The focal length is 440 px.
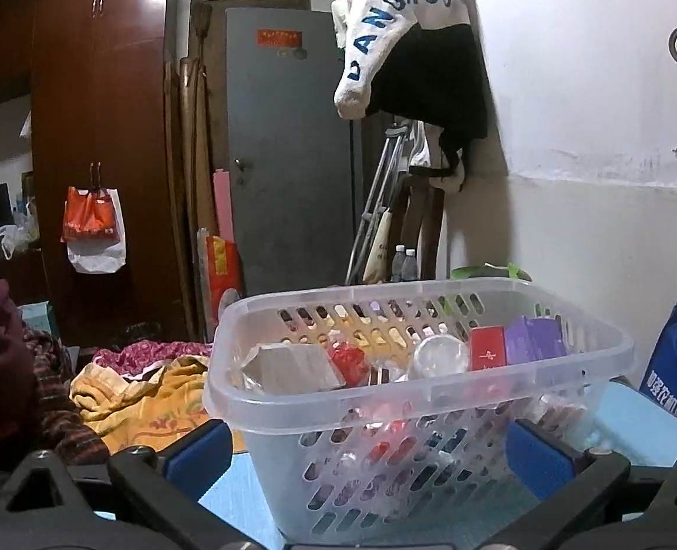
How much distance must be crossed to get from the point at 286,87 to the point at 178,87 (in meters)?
0.645

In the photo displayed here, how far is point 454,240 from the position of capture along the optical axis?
1578 millimetres

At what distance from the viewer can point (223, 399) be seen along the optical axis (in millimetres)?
210

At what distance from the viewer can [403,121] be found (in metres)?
1.842

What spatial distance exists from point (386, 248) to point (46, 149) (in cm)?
183.9

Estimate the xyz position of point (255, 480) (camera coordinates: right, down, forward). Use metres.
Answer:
(-0.070, 0.164, 0.322)

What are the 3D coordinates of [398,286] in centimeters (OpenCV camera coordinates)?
(5.4, 1.0, 39.4)

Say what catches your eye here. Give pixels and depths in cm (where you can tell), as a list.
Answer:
- clear plastic basket (310, 407)
- light blue table (656, 430): 33.6 cm
- red box (487, 348): 26.6 cm
- grey-white packet (293, 368): 29.0 cm
- purple box (535, 336): 29.1 cm

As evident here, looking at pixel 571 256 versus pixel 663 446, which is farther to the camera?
pixel 571 256

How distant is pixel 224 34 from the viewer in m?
2.307

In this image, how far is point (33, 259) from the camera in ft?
6.504

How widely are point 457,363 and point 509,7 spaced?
123.8 centimetres

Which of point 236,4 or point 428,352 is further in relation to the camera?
point 236,4

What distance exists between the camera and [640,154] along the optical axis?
0.733 m

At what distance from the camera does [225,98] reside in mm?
2386

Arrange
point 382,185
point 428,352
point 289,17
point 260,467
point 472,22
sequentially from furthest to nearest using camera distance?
point 289,17 > point 382,185 > point 472,22 > point 428,352 > point 260,467

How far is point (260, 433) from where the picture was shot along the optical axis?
221mm

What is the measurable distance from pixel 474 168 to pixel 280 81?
1.548m
